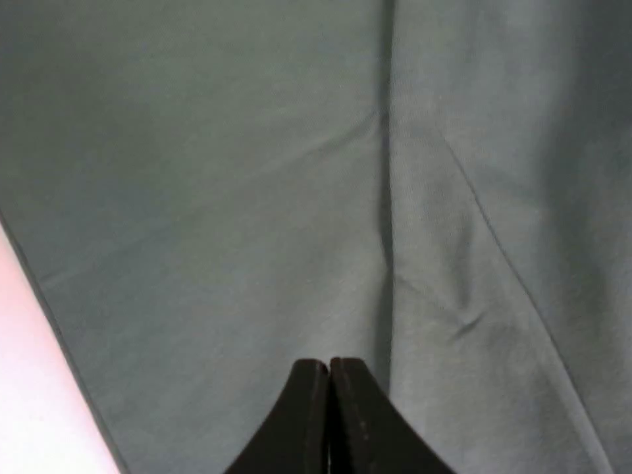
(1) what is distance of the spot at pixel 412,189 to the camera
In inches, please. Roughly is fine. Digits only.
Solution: 8
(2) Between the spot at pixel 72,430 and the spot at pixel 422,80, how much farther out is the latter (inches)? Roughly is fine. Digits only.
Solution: 1
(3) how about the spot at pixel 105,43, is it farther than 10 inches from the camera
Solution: No.
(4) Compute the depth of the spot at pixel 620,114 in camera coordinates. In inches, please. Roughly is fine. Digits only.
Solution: 8
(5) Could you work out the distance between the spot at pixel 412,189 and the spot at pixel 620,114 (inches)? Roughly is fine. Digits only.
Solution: 3
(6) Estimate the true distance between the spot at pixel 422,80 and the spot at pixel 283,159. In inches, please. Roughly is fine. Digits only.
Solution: 2
